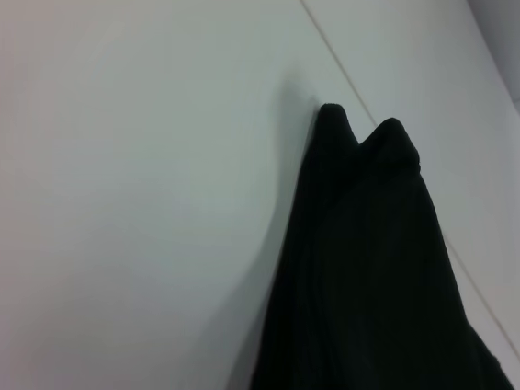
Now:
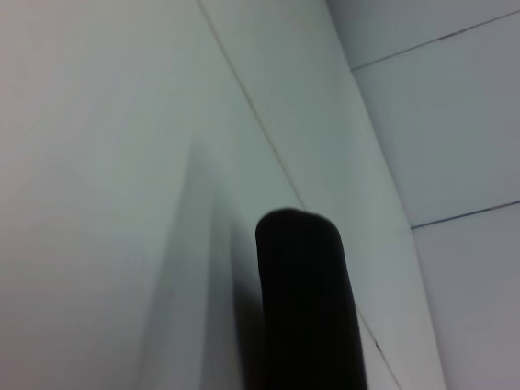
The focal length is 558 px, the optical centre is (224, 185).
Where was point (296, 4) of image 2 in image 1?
[461, 73]
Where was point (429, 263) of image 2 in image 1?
out of view
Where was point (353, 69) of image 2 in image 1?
[518, 107]
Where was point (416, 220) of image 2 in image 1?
out of view
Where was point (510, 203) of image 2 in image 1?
out of view
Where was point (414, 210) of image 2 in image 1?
out of view
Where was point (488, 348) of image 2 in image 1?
out of view
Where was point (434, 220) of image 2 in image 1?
out of view
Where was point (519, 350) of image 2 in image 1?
out of view
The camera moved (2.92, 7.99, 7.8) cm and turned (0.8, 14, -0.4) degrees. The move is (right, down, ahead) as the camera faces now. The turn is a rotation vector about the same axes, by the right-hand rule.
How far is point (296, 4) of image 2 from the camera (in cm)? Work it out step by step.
Match in image 1: (461, 73)
Lens distortion: small
With the camera's turn undone = (461, 73) rotated by (-0.8, -14, 0.4) degrees = (313, 90)
Shift in y = 90 - 4 = 86 px
Pixels from centre = 90 - 185 = -95 px
Depth = (focal length · move down - pixels from centre · move ahead) / shift = (558 · 7.99 - (-95) · 7.8) / 86 = (4458.42 - (-741)) / 86 = 5199.42 / 86 = 60.5 cm
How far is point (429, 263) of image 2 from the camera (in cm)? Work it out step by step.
Match in image 1: out of view, so can't triangulate
Estimated depth ≈ 101.3 cm
